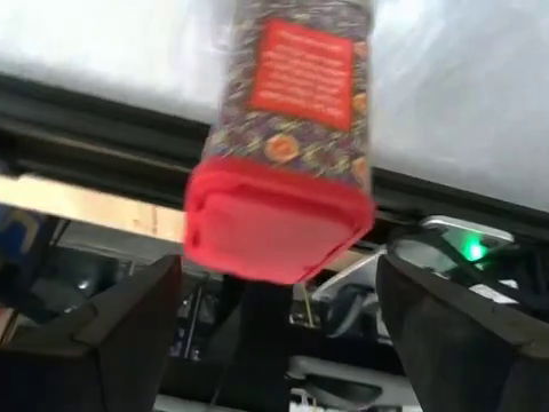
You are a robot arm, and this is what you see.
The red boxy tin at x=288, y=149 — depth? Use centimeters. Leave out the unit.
8.4
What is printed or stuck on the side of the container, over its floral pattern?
A red label with pale text
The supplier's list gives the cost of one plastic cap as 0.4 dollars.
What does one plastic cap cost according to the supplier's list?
0.4 dollars
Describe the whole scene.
A patterned container with a red lid or base and a red label sits between two dark gripper fingers. Behind it are a pale, shiny surface and a dark, cluttered area with various equipment. A green light glows on the right side.
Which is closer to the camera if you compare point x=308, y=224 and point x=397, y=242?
point x=308, y=224
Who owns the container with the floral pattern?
The photo can't tell us that.
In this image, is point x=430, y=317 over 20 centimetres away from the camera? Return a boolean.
False
